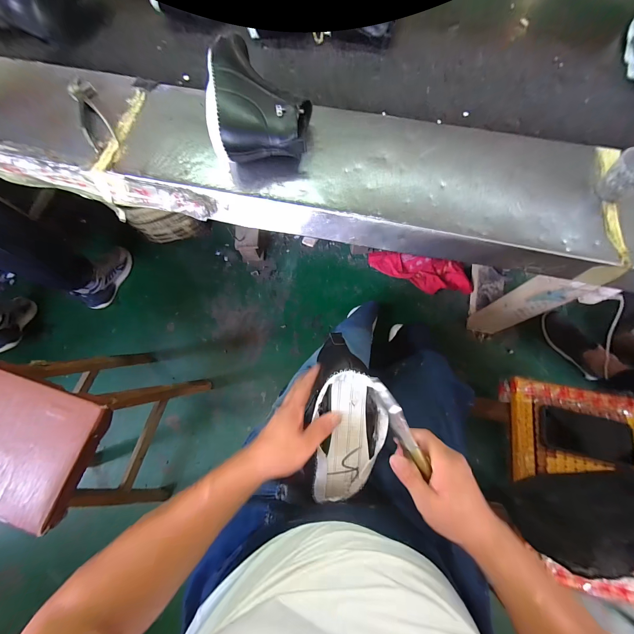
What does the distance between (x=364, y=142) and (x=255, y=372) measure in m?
0.84

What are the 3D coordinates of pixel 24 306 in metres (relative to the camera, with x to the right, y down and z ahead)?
(-1.112, -0.040, 1.030)

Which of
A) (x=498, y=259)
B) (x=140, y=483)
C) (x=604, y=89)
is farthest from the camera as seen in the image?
(x=140, y=483)

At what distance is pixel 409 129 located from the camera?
469 mm

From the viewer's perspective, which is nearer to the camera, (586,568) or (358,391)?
(358,391)

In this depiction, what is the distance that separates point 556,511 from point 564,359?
0.82 metres

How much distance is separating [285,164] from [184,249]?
921mm

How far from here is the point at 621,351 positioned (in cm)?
101.9

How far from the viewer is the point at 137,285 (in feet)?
3.78

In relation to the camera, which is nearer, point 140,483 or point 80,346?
point 140,483

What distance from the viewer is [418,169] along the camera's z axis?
44.8 centimetres

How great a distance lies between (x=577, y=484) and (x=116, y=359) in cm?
121.0

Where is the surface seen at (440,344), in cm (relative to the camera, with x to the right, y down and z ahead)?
(52.1, 11.6, 114.7)

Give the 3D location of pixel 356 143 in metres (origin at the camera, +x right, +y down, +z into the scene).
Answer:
(0.068, -0.297, 0.464)

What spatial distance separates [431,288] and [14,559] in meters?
1.75

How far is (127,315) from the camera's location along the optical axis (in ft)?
3.69

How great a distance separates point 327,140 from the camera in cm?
46.5

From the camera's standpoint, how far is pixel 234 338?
3.545 feet

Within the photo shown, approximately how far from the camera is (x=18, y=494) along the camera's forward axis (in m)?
0.48

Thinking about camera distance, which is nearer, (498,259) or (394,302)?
(498,259)

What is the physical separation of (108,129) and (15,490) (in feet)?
2.18

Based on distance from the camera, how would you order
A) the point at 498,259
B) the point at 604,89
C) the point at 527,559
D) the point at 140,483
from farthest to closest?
the point at 140,483
the point at 604,89
the point at 498,259
the point at 527,559

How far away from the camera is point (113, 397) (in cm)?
61.3
